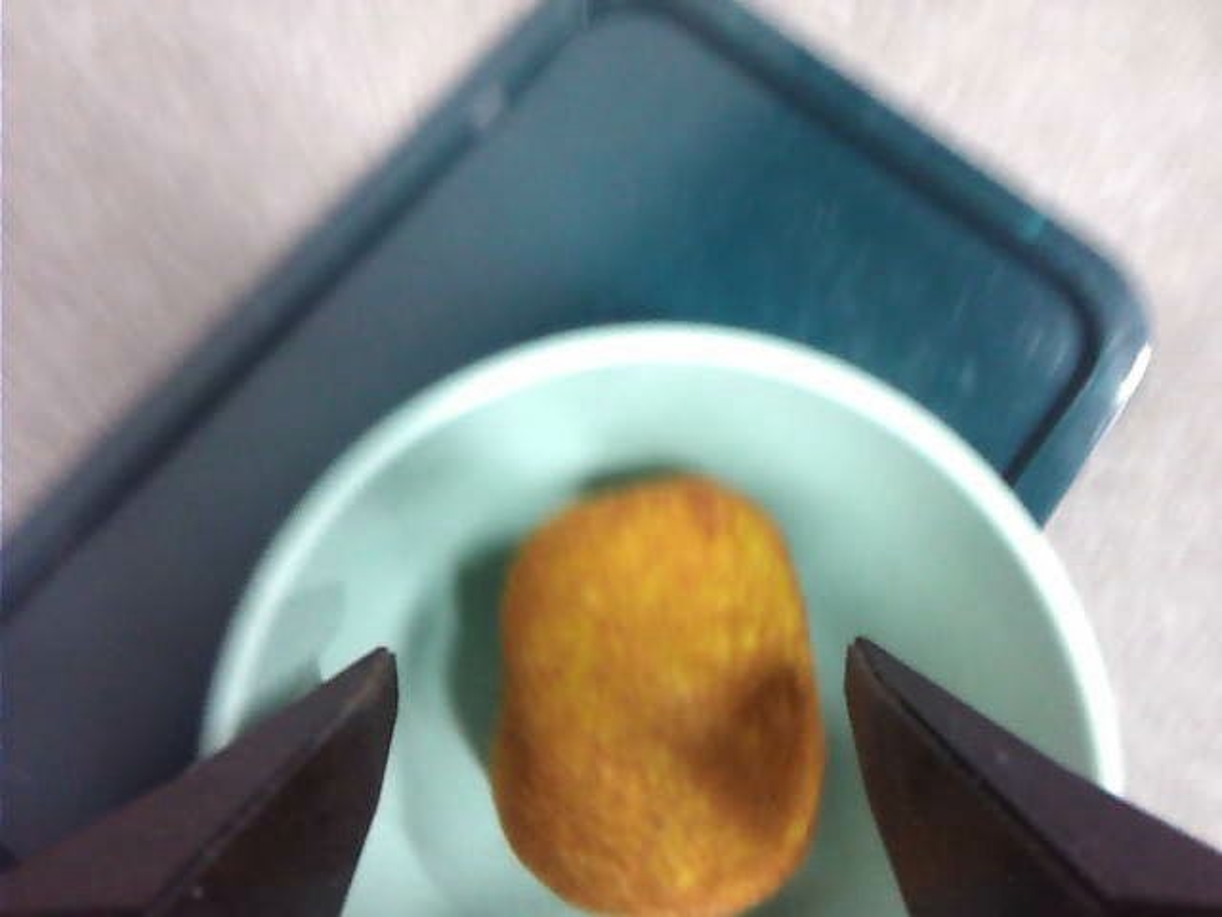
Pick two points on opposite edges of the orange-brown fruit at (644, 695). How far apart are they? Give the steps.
Real span ≈ 5.1 cm
Endpoints: (503, 695), (818, 695)
Span in pixels = 818 - 503 = 315 px
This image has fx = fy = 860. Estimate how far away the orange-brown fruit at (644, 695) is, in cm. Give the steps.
Distance = focal length × real span / span in pixels = 860 × 5.1 / 315 = 13.9 cm
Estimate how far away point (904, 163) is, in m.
0.200
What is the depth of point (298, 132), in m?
0.200
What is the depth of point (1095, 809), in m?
0.079
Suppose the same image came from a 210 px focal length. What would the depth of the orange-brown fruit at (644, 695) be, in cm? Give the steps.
Distance = focal length × real span / span in pixels = 210 × 5.1 / 315 = 3.4 cm
